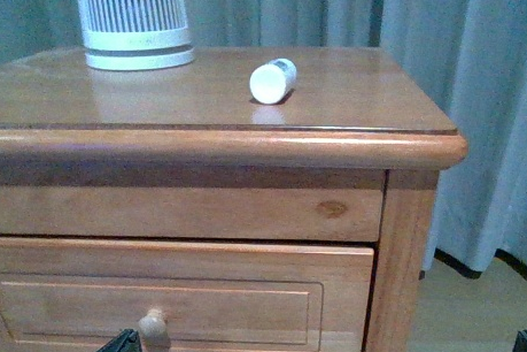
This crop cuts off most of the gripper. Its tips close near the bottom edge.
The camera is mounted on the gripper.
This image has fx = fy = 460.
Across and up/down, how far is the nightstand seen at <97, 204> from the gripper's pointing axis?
It's 15.7 cm to the left and 8.1 cm down in the gripper's frame.
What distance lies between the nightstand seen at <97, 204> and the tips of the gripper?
The nightstand seen at <97, 204> is 30.3 cm away.
